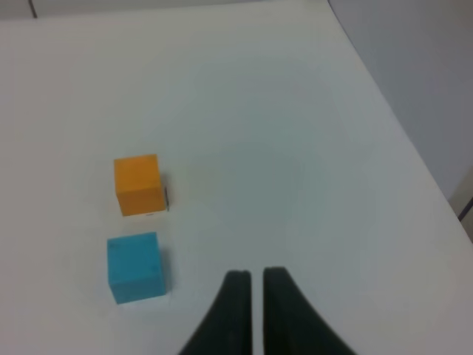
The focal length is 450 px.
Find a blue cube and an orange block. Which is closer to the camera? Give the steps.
Blue cube: pixel (135, 270), depth ≈ 36.0 cm
Orange block: pixel (138, 188), depth ≈ 41.0 cm
Compare the depths: 36.0 < 41.0
Closer to the camera: blue cube
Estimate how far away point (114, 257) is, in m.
0.36
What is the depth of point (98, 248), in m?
0.41
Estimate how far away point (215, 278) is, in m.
0.40
